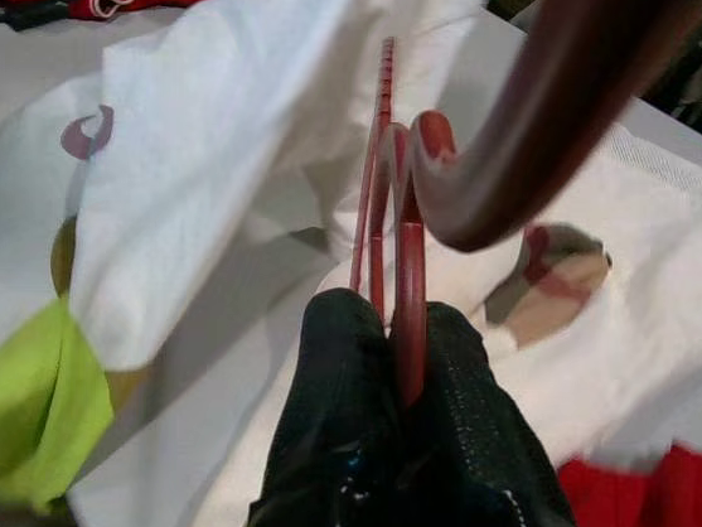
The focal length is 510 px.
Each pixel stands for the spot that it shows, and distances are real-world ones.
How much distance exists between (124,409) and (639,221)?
375 millimetres

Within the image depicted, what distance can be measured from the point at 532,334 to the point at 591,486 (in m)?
0.085

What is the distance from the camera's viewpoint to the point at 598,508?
21.0 centimetres

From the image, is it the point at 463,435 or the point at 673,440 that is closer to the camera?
the point at 463,435

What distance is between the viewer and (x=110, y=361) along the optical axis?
225mm

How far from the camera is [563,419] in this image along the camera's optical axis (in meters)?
0.254

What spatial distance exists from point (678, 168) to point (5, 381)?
20.76 inches

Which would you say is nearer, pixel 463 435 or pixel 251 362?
pixel 463 435

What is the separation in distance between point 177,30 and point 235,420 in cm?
19.0

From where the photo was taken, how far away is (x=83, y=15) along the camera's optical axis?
1.692 feet

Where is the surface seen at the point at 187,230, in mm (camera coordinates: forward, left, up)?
(225, 72, 14)

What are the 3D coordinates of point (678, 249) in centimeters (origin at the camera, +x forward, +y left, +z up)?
(36.6, -23.6, 1.0)

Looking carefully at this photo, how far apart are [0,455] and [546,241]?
0.315 metres

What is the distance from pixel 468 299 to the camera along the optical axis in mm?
289

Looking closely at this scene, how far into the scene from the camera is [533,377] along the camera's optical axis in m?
0.261

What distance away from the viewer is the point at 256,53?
0.232m

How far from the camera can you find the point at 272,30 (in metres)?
0.230

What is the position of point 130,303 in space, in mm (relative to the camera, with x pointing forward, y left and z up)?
(225, 98, -18)

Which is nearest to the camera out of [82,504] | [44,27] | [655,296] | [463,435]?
[463,435]

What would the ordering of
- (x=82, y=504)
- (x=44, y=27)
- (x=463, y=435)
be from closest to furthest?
(x=463, y=435) < (x=82, y=504) < (x=44, y=27)

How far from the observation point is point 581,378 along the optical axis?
273 millimetres

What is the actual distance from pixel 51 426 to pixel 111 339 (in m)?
0.046

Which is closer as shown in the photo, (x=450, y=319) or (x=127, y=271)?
(x=450, y=319)
